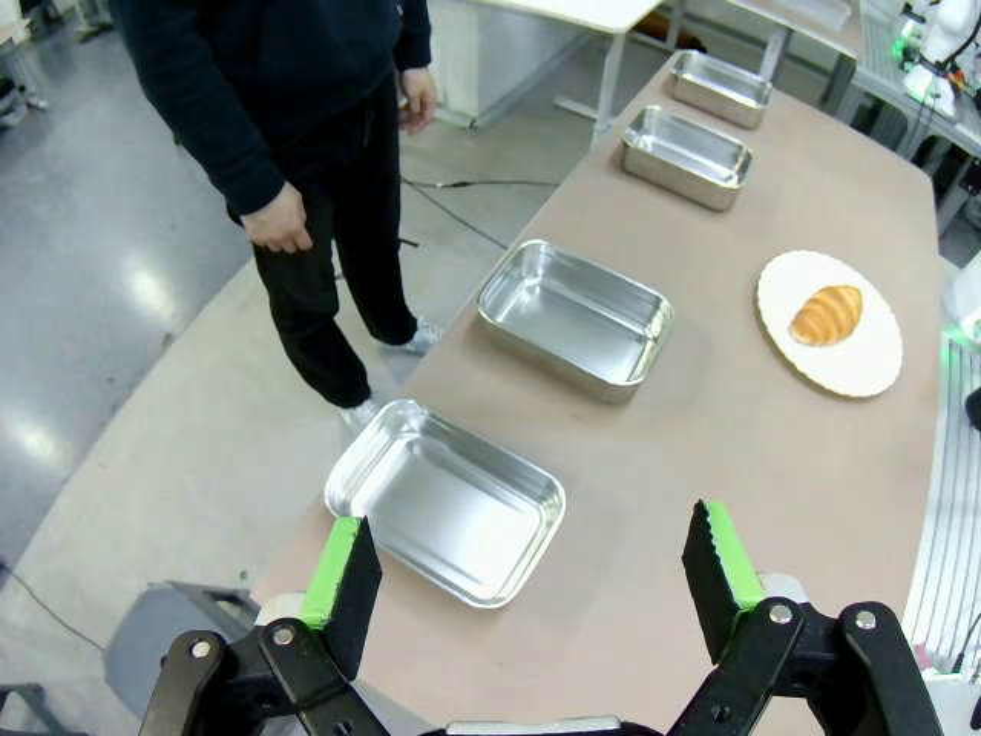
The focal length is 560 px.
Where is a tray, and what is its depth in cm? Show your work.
Location: (462, 509)
Edge pixels: (406, 564), (481, 439)
Apparent span = sqrt((481 - 406)**2 + (564 - 439)**2) = 146 px
Physical span ~ 13.0 cm
Distance from the camera = focal length * physical span / apparent span = 560 * 13.0 / 146 = 49.9 cm
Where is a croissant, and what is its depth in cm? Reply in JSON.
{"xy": [830, 315], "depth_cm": 58.2}
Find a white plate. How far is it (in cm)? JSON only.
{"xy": [860, 367], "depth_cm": 57.9}
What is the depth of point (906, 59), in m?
1.17
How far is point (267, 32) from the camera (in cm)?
54.9
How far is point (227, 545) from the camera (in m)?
1.35
